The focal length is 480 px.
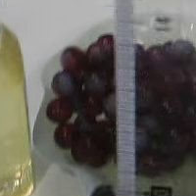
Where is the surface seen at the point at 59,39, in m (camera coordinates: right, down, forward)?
(-0.038, -0.059, 0.501)

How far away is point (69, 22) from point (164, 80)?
0.428 meters

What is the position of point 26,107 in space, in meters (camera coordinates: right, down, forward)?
(-0.046, 0.006, 0.325)

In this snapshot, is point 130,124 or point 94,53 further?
point 94,53

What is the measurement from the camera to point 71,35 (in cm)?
50.5

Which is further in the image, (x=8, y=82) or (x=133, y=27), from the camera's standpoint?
(x=8, y=82)

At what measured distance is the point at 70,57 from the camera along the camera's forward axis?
362mm

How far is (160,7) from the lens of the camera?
3.82 inches

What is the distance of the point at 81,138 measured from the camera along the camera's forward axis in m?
0.358

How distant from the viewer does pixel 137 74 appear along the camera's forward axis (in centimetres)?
10.3

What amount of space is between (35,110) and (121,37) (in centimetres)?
34.4

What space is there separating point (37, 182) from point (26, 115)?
0.274ft

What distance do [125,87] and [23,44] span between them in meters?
0.401

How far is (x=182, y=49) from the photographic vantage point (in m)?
0.098

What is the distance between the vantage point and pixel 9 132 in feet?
1.059

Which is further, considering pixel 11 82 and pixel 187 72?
pixel 11 82

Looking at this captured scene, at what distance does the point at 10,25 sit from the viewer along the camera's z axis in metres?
0.514
